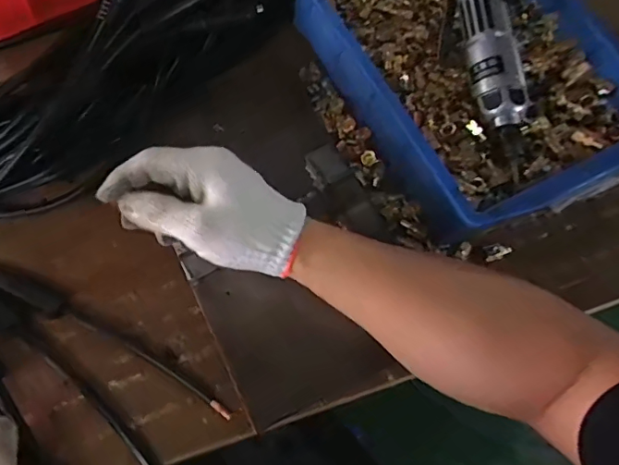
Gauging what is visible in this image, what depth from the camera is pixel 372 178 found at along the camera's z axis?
1.614ft

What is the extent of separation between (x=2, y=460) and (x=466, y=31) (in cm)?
50.2

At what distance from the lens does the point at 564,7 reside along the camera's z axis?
0.474 metres

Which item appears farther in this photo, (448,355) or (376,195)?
(376,195)

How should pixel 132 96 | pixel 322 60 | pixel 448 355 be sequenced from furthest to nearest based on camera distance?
pixel 322 60, pixel 132 96, pixel 448 355

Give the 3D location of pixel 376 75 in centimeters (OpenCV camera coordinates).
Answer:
(5.2, -12.7, 42.7)

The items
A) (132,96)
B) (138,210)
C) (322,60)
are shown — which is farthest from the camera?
(322,60)

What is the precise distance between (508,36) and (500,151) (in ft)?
0.314

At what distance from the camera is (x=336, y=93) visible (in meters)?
0.508

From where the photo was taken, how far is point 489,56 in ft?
1.479

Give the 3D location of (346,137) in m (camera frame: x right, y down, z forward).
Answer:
(0.033, -0.090, 0.497)

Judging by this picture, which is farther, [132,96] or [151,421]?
[132,96]

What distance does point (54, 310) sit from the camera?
1.368 ft

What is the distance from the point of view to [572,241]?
19.96 inches

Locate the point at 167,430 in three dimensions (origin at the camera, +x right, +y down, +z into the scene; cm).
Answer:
(-11.6, 16.1, 40.8)

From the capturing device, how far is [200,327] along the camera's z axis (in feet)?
1.428

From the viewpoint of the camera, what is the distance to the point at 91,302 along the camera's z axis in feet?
1.407

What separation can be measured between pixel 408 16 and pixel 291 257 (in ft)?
0.950

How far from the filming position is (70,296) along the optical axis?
0.425 m

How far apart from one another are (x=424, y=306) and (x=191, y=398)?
20.0cm

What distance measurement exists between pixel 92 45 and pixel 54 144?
0.094 meters

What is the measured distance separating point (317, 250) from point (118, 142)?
21.8 centimetres

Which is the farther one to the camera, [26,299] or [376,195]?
[376,195]
